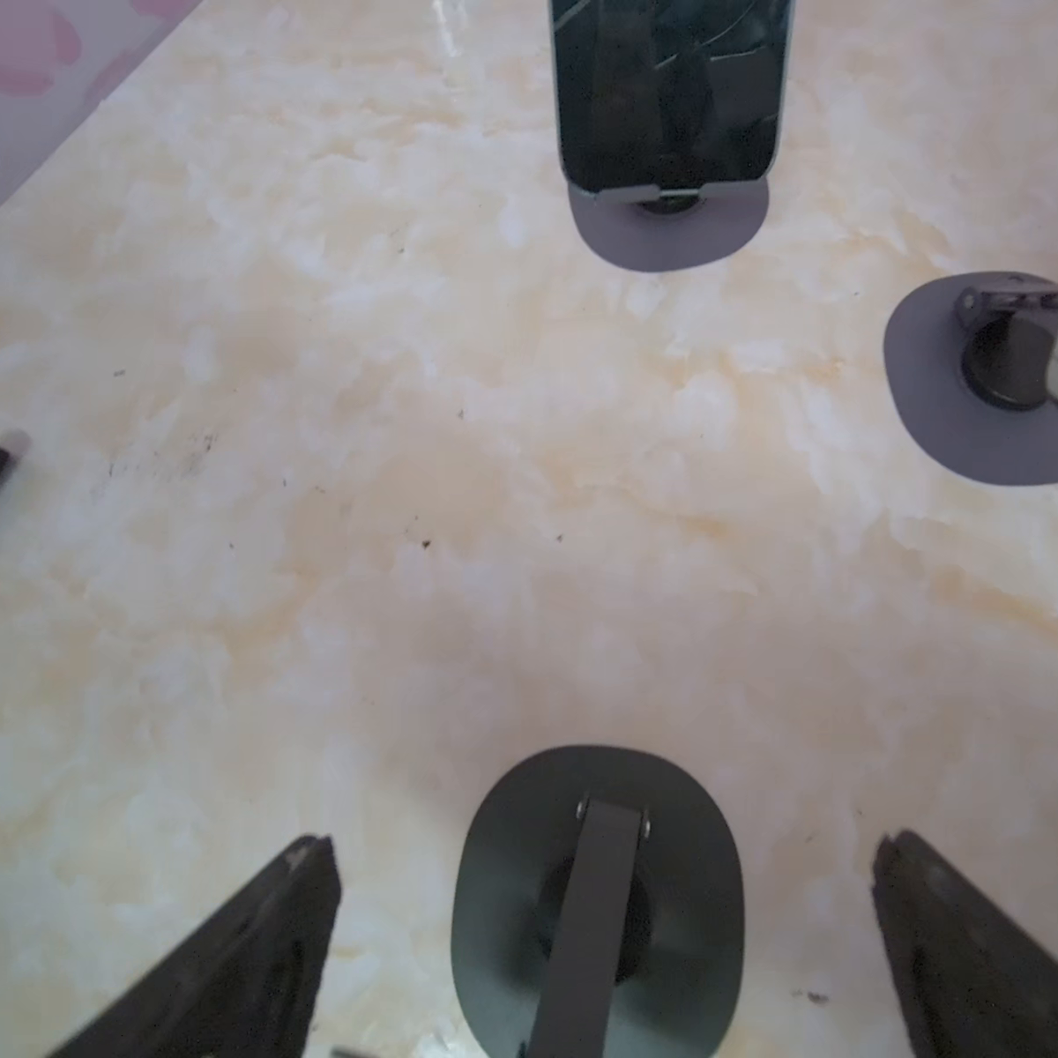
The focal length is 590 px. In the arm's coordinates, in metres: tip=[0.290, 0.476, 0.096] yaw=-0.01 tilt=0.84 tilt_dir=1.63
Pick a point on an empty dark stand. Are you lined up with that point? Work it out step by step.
Empty dark stand: pixel (598, 901)
Going straight down, the gripper lands at: (621, 833)
Error right in the image ≈ -0.005 m
Error up in the image ≈ -0.014 m
Image right, in the arm's axes = (cos(yaw), sin(yaw)) = (cos(-0.01), sin(-0.01)) = (1.000, -0.010)
Image up, in the arm's axes = (-sin(yaw), cos(yaw)) = (0.010, 1.000)
Move = error right · image right + error up · image up = -0.005 · (1.000, -0.010) + (-0.014) · (0.010, 1.000) = (-0.005, -0.014) m
Target = tip + move = (0.290, 0.476) + (-0.005, -0.014) = (0.285, 0.462) m
Distance to move = √((-0.005)² + (-0.014)²) = 0.015 m
Lined up (within 0.02 m)? 0.015 < 0.02, so yes
